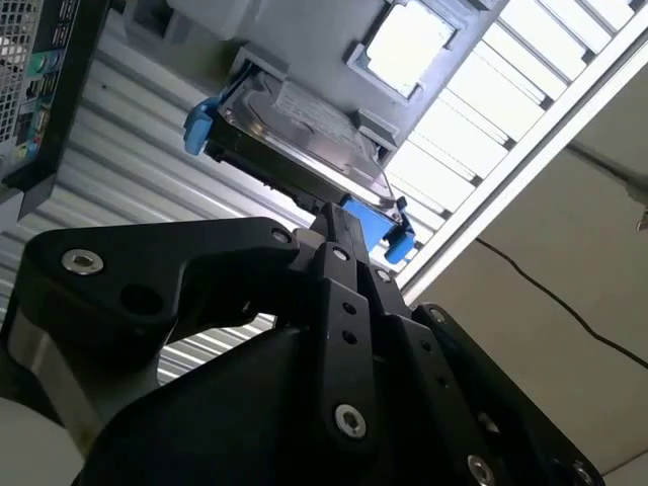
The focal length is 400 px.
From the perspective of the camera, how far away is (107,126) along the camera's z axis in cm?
32.0

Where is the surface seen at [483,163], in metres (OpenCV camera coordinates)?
(0.136, -0.067, 0.340)

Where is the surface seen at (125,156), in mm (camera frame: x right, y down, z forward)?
(-166, -72, 334)

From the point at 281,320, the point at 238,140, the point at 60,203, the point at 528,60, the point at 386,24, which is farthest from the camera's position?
the point at 60,203

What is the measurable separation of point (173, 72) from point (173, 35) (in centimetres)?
4.7

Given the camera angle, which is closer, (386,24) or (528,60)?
(386,24)

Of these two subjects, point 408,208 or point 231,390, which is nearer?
point 231,390

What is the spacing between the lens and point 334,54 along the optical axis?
0.938 feet

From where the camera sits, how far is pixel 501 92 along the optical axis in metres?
0.309

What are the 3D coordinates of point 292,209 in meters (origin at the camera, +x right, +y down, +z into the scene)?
(-0.028, -0.030, 0.362)

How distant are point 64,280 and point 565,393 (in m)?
1.226

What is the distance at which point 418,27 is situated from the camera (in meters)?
0.267

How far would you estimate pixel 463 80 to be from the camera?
0.304 m

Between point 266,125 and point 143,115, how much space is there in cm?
18.6

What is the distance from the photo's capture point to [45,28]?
242mm

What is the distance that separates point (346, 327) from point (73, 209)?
36.1 cm

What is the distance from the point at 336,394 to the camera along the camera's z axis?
6.7 cm

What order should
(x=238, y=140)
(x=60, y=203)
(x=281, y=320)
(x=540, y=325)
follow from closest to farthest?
(x=281, y=320) < (x=238, y=140) < (x=60, y=203) < (x=540, y=325)

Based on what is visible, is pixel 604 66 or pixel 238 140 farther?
pixel 604 66

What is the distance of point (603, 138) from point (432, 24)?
0.404m

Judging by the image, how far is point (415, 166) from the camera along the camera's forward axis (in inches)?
13.42

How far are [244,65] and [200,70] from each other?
50 mm

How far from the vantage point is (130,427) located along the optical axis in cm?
5.4
